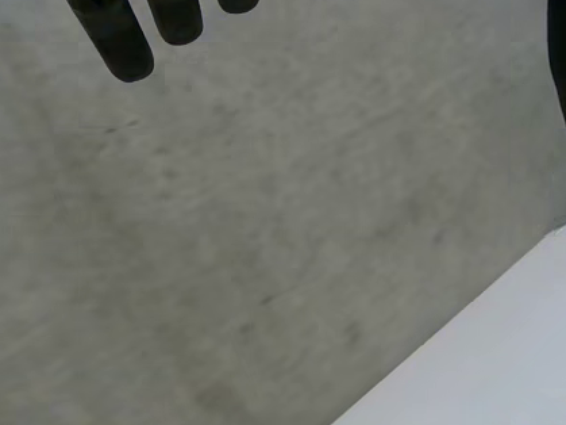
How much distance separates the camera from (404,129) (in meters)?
0.783

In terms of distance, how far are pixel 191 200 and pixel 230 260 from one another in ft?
0.274

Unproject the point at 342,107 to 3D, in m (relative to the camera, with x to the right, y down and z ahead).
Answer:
(0.085, -0.149, 0.748)

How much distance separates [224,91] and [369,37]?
0.261 meters

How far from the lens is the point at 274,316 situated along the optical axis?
2.112 ft

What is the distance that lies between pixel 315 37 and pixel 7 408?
0.577 metres

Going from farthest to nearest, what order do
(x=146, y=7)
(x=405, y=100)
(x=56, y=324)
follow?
1. (x=405, y=100)
2. (x=146, y=7)
3. (x=56, y=324)

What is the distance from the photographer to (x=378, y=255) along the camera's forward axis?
28.30 inches

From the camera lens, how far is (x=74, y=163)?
1.954ft

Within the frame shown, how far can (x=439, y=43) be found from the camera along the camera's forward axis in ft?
2.796

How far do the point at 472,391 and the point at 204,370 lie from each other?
0.286 m

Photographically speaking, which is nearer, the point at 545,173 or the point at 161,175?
the point at 161,175

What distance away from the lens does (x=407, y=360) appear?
68.9 centimetres

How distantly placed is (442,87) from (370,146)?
189 millimetres

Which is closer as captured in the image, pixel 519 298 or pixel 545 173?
pixel 519 298

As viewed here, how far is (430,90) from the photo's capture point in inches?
32.37

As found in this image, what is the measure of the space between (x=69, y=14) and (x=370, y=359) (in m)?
0.551

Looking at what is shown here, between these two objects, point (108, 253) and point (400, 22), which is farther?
point (400, 22)

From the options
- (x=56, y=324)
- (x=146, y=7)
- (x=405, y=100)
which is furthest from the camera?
(x=405, y=100)

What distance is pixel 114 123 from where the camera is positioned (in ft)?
2.035

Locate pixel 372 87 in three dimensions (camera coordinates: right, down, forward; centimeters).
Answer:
(13.3, -18.6, 77.7)

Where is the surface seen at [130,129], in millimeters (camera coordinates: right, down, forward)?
(-173, -96, 626)

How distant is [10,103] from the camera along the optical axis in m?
0.583
